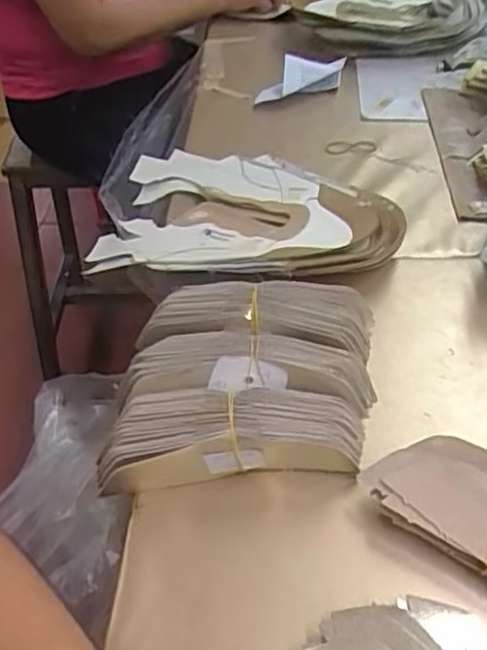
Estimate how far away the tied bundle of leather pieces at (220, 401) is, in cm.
48.5
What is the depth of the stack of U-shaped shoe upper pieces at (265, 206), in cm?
64.9
